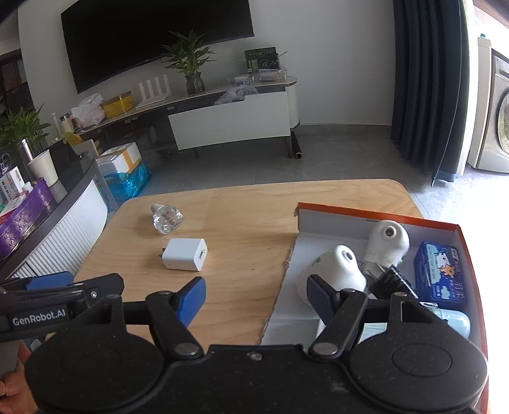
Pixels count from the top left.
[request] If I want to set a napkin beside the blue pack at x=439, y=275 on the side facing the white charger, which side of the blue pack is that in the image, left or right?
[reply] left
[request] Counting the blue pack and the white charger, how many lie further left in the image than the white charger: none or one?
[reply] none
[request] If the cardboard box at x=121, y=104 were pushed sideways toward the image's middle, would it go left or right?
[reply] right
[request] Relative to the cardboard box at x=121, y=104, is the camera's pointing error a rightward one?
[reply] yes
